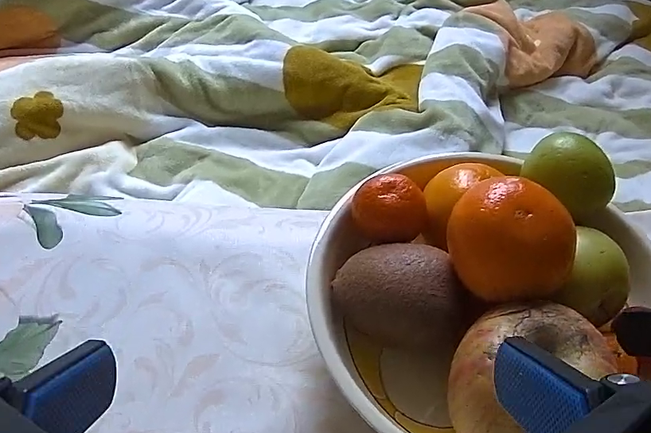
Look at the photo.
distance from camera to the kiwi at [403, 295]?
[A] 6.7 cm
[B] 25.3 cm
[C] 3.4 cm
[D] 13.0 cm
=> B
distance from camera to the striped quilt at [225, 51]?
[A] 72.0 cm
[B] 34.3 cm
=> A
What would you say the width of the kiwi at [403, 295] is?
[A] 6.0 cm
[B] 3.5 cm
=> A
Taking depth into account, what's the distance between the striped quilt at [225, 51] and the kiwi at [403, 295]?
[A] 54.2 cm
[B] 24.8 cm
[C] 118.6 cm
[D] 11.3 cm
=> A
